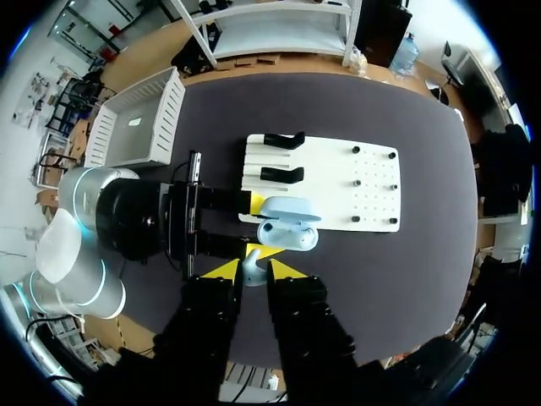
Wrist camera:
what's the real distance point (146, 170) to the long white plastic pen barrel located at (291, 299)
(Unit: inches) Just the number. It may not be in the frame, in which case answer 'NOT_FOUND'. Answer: NOT_FOUND
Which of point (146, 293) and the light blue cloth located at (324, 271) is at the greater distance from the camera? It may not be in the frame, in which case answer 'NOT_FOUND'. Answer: NOT_FOUND
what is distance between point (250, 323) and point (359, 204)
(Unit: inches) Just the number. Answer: 11.8
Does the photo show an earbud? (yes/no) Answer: Yes
